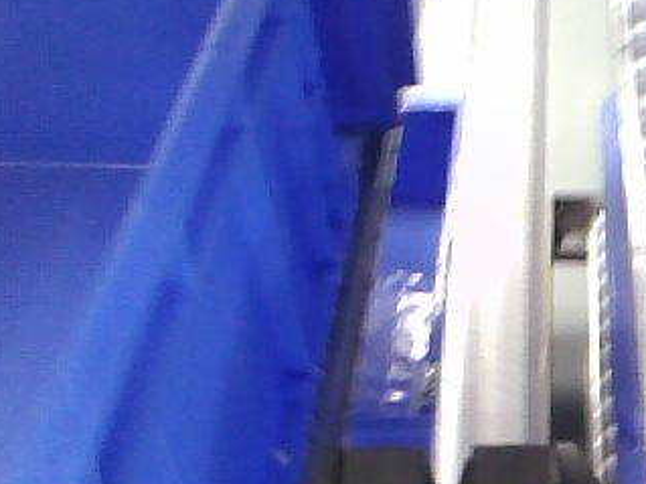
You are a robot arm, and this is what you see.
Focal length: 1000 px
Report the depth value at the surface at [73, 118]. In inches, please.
19.5 inches

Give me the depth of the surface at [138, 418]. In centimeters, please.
25.8 centimeters

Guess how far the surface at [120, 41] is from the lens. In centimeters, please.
48.0 centimeters

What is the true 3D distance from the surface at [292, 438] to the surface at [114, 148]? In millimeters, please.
172 millimeters

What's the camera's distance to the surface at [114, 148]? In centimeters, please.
50.1 centimeters

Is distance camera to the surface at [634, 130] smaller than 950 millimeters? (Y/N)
Y

